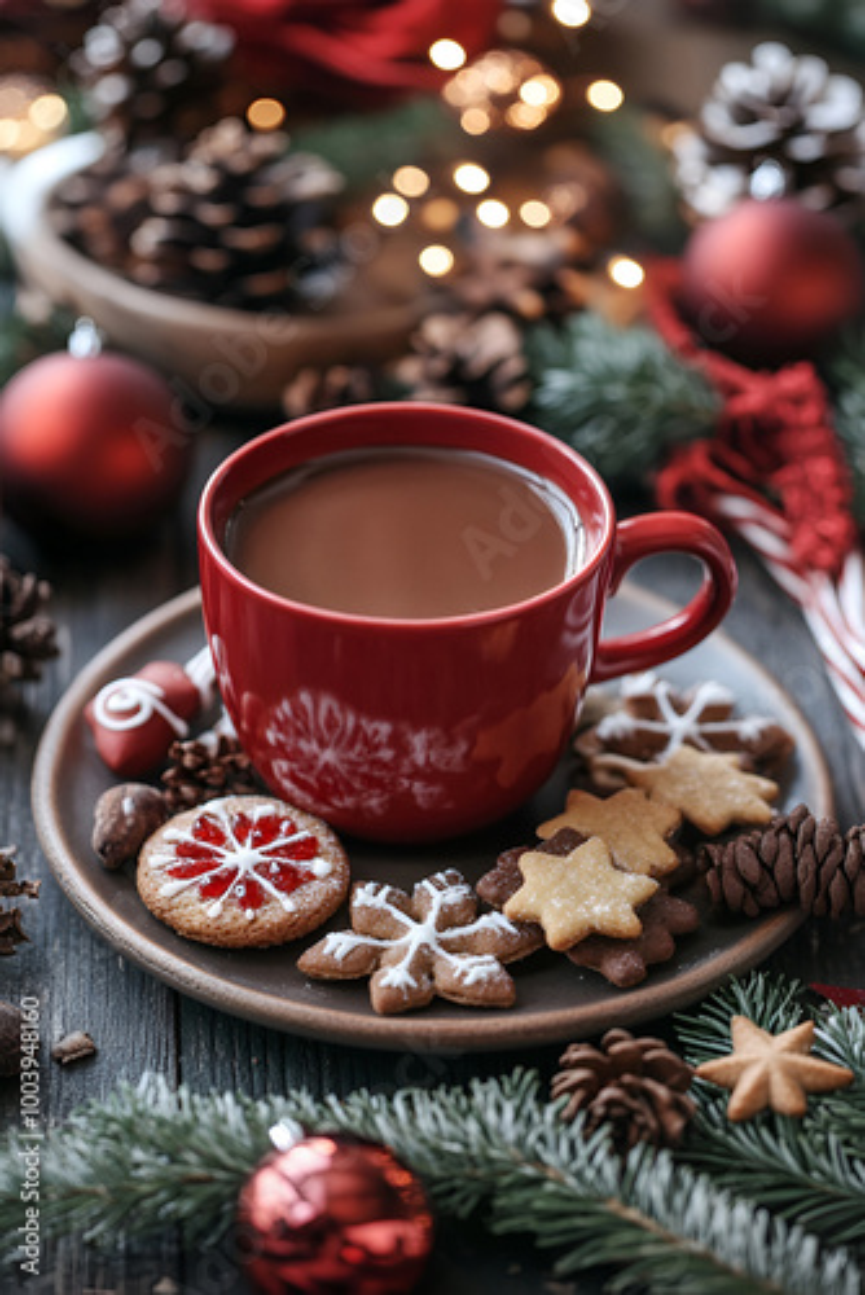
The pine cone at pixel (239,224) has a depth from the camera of 86.4 cm.
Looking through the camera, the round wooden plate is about 65.7 cm away.
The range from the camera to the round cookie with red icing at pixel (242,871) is 63.6 cm.
